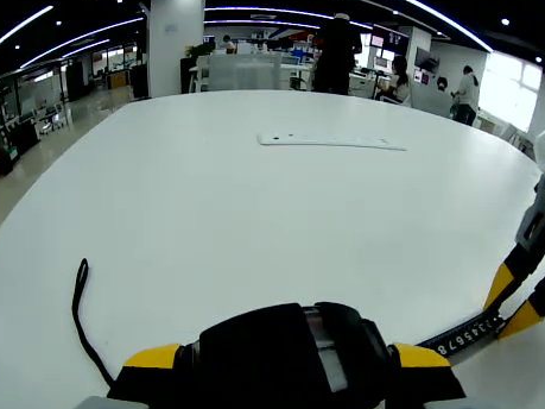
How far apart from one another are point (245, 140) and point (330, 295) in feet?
1.044

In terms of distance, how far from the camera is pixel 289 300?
0.170 metres

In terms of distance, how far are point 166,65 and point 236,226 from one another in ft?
18.530

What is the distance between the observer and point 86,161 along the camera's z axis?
372 millimetres

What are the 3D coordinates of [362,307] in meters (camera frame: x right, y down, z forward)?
(0.066, 0.075, 0.164)

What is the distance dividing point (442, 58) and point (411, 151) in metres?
7.054

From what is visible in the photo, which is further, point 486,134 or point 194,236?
point 486,134

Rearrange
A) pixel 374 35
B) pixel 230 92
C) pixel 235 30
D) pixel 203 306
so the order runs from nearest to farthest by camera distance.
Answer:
pixel 203 306 < pixel 230 92 < pixel 374 35 < pixel 235 30

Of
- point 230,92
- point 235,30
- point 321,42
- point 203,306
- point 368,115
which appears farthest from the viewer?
point 235,30

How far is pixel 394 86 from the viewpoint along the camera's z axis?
2.612 m

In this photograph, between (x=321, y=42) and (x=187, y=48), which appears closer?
(x=321, y=42)

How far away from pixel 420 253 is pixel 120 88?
632.7 cm

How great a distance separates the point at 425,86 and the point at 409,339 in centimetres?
174.1

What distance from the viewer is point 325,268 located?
196mm

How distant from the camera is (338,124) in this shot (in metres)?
0.562

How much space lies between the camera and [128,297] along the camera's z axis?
6.34 inches

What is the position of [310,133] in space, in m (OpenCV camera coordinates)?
(0.072, -0.140, 0.476)

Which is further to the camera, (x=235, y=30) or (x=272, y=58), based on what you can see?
(x=235, y=30)

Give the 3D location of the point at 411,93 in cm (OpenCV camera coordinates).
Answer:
(84.0, -72.8, 129.1)

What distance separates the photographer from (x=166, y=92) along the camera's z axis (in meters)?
4.728

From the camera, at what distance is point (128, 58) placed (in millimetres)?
4361

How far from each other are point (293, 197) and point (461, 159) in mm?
507

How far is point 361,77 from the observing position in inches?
119.60
